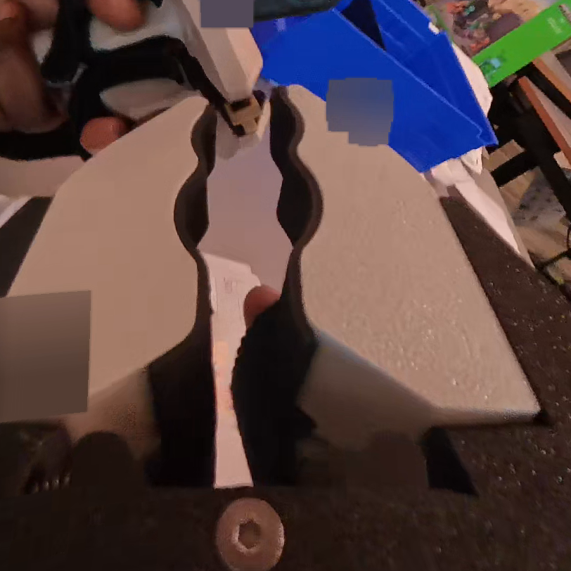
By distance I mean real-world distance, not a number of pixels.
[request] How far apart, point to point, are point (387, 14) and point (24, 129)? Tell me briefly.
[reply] ~61.2 centimetres
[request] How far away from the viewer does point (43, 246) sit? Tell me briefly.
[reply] 8.3 centimetres from the camera.
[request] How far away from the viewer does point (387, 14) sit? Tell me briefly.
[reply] About 67.9 centimetres from the camera.
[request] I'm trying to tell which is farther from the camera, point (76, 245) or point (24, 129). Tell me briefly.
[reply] Point (24, 129) is deeper.
